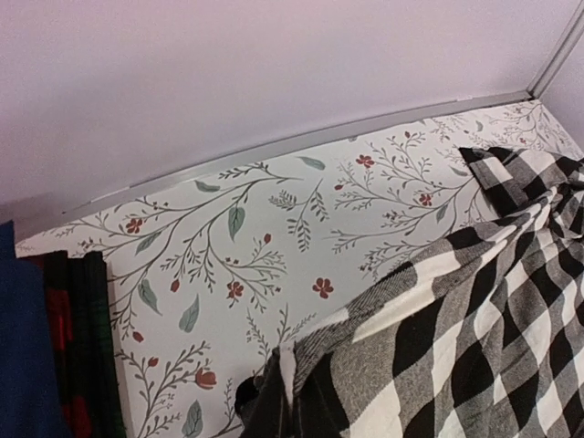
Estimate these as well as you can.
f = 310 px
The estimated depth of point (514, 111) from the camera is 423 millimetres.
Relative to the camera, point (411, 33) sits at a depth of 273 millimetres.
From the camera, point (184, 257) is more distant than point (89, 84) by 66 millimetres.
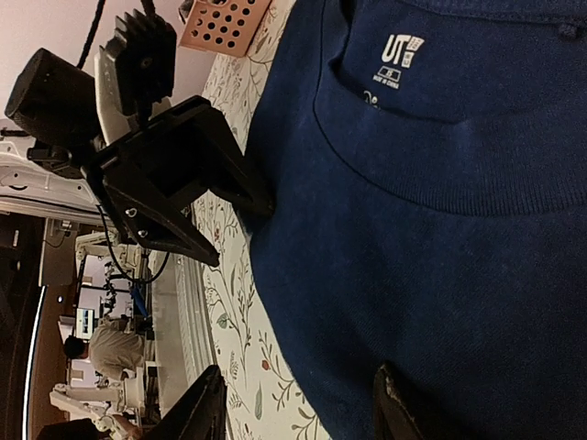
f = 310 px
The estimated depth of point (223, 373) from the camera is 262 millimetres.
Relative to the camera, point (56, 331) sits at a depth of 3105 millimetres.
From the camera, point (328, 238) is more distant than point (485, 107) by 56 millimetres.
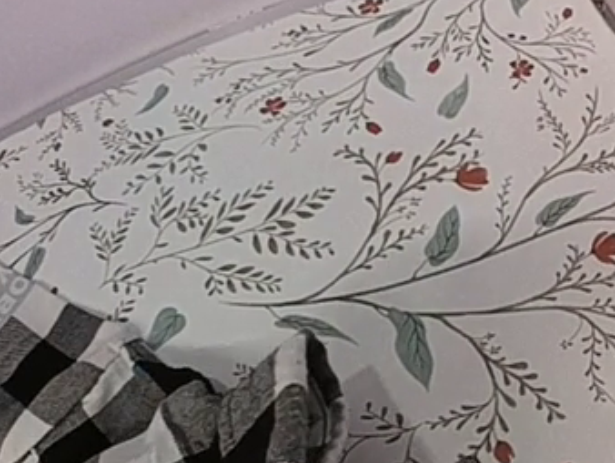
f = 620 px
The estimated depth of point (317, 75) from the camera is 360 millimetres.
Relative to the camera, point (499, 254) sits at a depth of 271 millimetres.
